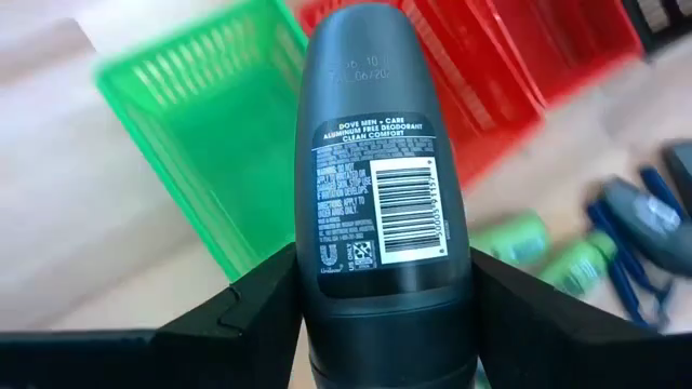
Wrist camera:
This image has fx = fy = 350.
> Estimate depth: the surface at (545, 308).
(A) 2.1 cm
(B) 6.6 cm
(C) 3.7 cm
(B) 6.6 cm
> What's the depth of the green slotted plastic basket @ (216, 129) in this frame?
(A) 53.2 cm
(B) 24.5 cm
(B) 24.5 cm
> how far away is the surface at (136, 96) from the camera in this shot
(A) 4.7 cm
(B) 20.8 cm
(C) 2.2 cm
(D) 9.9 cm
(B) 20.8 cm
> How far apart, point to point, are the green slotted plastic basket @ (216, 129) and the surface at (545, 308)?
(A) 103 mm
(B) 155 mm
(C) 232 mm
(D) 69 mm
(C) 232 mm
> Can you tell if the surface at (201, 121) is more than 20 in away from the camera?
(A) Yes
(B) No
(B) No
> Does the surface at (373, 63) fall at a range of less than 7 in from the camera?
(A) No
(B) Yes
(B) Yes
